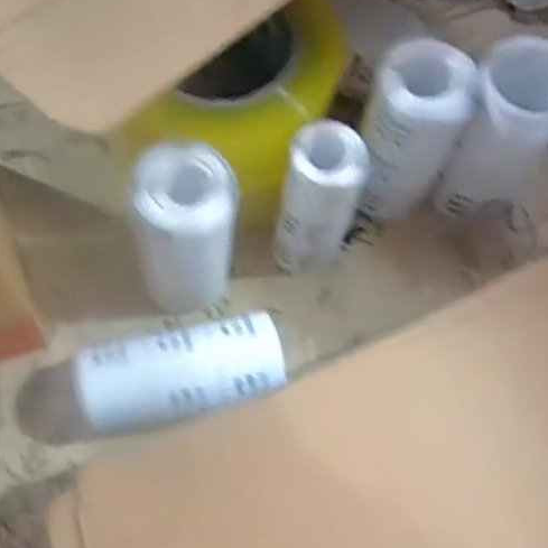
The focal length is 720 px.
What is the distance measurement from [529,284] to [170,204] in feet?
0.584

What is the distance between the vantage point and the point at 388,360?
34.1cm

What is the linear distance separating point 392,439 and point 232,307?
117mm

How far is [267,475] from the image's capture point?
0.316 meters

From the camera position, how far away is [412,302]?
1.351ft

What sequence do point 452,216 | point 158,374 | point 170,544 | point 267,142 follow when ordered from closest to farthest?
1. point 170,544
2. point 158,374
3. point 267,142
4. point 452,216

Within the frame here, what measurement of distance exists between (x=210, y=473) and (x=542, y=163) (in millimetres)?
288

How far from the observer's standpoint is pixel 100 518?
298 mm

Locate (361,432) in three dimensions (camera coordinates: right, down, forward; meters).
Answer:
(0.040, 0.073, 0.330)

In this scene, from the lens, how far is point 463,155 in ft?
1.324

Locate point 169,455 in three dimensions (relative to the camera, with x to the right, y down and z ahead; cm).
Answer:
(-4.6, 8.0, 31.4)

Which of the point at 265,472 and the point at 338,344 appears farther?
the point at 338,344

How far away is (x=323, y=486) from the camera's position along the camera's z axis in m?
0.322

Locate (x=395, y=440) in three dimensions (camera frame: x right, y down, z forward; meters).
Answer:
(0.056, 0.077, 0.334)

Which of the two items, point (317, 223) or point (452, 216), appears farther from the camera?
point (452, 216)

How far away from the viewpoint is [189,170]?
0.319 metres

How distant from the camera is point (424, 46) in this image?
36.0 centimetres

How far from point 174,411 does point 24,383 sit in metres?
0.088

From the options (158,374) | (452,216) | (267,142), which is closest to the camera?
(158,374)

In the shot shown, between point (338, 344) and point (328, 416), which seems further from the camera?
point (338, 344)

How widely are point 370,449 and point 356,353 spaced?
0.045m

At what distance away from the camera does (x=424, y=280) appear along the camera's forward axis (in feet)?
1.371
